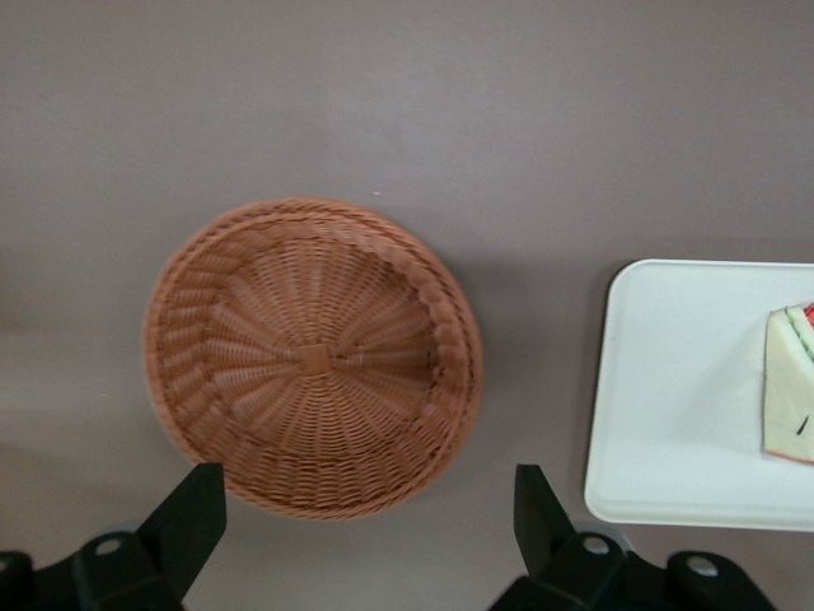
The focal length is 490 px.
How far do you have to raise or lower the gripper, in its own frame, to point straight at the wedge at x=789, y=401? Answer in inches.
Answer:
Down by 2.8 inches
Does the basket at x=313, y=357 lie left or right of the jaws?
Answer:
Left
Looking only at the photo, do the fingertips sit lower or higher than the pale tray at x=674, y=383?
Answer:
Lower
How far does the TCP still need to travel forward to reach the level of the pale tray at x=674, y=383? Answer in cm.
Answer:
29.2 centimetres
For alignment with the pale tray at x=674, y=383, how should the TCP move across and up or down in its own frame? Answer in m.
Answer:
Right by 0.263 metres, down by 0.065 metres
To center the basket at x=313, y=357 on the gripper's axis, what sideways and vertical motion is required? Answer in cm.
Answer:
Left by 7.6 centimetres, down by 3.8 centimetres
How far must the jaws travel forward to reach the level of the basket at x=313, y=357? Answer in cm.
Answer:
29.1 centimetres
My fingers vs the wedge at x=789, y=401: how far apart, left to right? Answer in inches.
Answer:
Right by 13.7 inches
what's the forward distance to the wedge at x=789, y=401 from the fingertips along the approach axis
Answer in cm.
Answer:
26.0 centimetres
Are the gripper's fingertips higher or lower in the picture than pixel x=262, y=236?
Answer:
Lower
